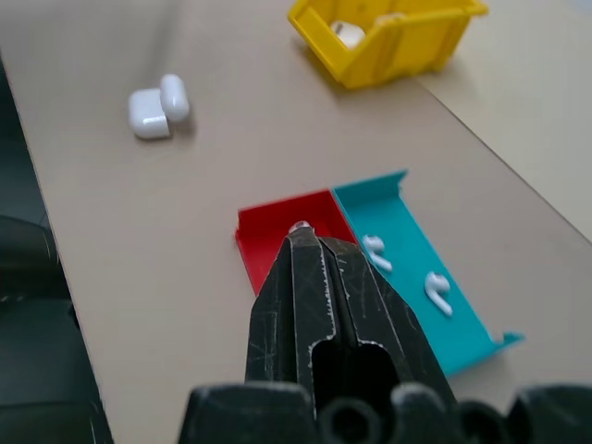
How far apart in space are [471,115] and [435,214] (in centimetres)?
15.9

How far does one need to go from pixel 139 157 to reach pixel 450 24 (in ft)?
1.085

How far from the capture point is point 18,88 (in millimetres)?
336

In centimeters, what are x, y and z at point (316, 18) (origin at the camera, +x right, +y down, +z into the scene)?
(2.6, -21.1, 37.9)

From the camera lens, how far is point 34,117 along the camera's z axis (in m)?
0.319

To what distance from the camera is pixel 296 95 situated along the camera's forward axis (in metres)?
0.379

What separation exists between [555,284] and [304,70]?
31.5 centimetres

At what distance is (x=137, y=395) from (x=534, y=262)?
0.309 metres

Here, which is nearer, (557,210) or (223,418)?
(223,418)

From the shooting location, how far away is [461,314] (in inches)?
10.21

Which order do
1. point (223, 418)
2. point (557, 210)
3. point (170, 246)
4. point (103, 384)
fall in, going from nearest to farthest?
point (223, 418), point (103, 384), point (170, 246), point (557, 210)

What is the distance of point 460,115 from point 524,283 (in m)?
0.200

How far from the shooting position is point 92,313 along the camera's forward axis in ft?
0.767

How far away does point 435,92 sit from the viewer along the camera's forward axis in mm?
413

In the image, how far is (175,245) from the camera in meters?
0.267

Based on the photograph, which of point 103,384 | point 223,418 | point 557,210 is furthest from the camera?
point 557,210

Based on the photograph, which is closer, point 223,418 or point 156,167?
point 223,418

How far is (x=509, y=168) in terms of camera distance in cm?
36.0

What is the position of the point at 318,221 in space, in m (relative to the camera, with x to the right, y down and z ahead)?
(0.020, 0.001, 0.278)

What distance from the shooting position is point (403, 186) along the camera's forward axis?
0.328 metres

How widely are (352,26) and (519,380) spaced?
37.8 cm

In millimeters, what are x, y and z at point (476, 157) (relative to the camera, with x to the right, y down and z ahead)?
(185, -62, 363)

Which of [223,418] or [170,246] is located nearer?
[223,418]
